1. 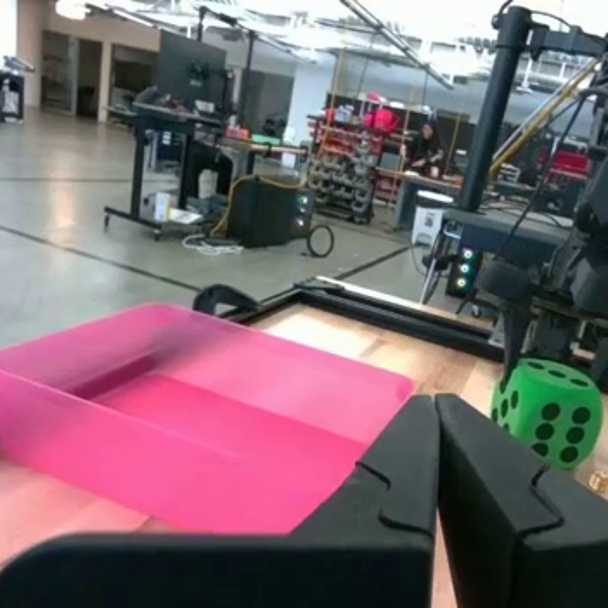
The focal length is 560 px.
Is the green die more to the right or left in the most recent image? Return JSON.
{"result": "right"}
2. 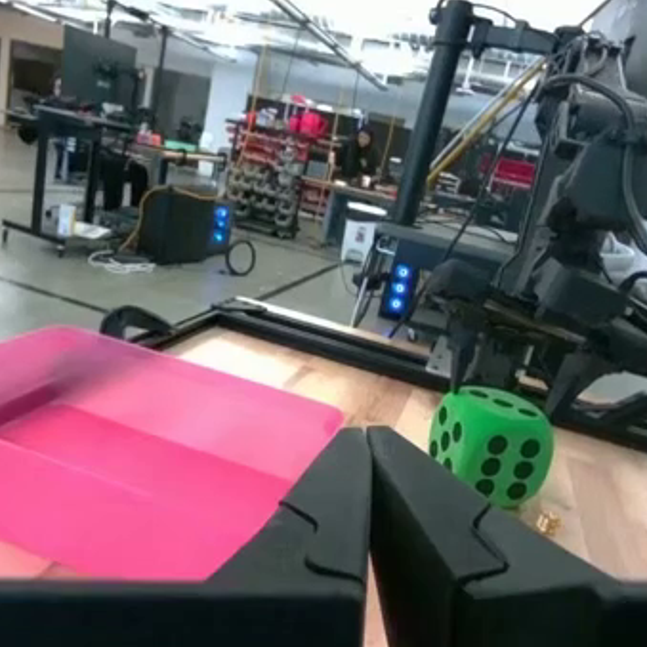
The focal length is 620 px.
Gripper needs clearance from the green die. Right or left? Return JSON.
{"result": "left"}
